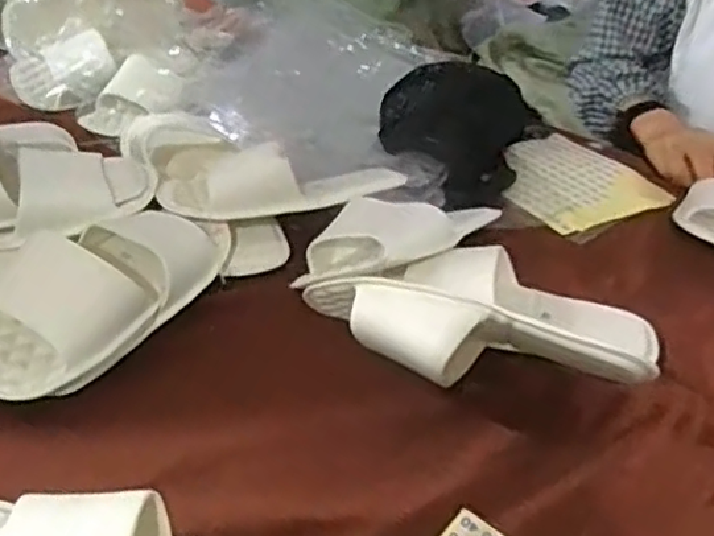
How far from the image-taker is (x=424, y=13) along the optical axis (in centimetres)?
254.9

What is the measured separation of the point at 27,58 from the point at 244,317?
1.774ft

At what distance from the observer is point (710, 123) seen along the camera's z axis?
1069 mm

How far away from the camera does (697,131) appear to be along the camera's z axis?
0.950 metres

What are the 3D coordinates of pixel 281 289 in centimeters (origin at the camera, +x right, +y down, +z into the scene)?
(-6.4, 1.8, 64.9)

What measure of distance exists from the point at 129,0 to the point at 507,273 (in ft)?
1.964

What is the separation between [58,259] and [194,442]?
168 mm

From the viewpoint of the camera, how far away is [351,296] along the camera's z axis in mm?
545

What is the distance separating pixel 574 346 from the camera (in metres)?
0.536

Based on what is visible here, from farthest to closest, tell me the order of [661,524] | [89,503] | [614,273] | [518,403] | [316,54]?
[316,54] → [614,273] → [518,403] → [661,524] → [89,503]

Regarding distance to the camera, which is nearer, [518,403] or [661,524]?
[661,524]

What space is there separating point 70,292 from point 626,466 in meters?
0.401

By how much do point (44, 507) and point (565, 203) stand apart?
62.5cm

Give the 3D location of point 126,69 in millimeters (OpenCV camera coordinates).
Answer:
(-273, -235, 882)

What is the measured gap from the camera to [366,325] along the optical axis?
0.534 metres

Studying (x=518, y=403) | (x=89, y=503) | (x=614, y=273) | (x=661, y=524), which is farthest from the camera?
(x=614, y=273)

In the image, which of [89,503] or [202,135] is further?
[202,135]

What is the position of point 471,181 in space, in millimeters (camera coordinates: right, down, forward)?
(121, -94, 857)

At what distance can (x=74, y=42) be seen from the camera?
914 mm

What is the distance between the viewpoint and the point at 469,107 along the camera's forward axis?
38.14 inches

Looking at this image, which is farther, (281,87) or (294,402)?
(281,87)

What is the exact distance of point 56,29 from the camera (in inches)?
36.63

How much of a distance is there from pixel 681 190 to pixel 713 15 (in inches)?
12.17
